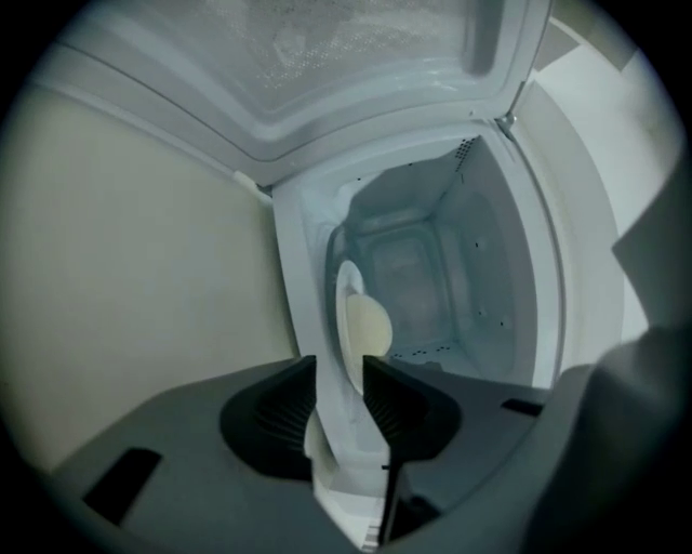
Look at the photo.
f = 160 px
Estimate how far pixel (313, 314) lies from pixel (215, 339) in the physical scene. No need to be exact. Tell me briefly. 8 cm
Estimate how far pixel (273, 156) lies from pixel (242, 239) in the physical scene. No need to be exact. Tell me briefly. 7 cm
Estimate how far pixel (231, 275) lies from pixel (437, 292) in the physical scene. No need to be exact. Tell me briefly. 35 cm
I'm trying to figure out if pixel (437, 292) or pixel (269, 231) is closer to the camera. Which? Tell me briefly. Pixel (269, 231), I think.
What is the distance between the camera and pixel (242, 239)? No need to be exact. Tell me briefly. 13 cm or so.
